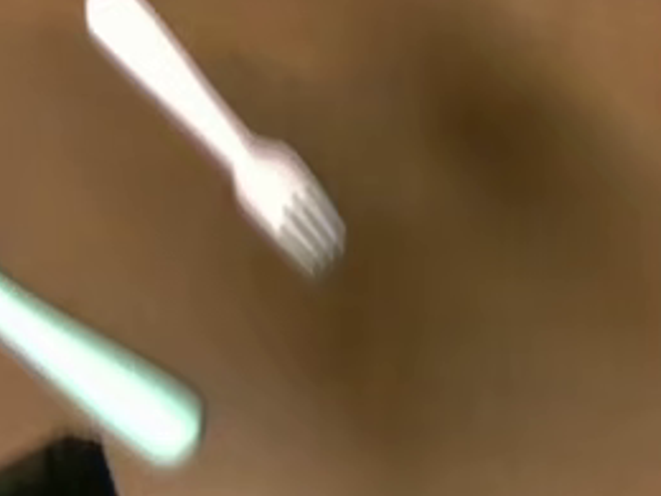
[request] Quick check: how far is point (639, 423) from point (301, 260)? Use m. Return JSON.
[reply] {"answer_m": 0.152}
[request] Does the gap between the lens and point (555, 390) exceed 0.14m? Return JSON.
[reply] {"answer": true}
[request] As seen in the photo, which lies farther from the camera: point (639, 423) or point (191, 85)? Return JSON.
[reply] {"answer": "point (191, 85)"}
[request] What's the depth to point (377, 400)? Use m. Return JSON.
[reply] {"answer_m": 0.331}
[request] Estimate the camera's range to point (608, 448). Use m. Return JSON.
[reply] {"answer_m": 0.320}
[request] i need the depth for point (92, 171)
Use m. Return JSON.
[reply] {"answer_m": 0.363}
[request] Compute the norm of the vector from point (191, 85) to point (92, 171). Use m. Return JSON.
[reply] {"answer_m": 0.054}
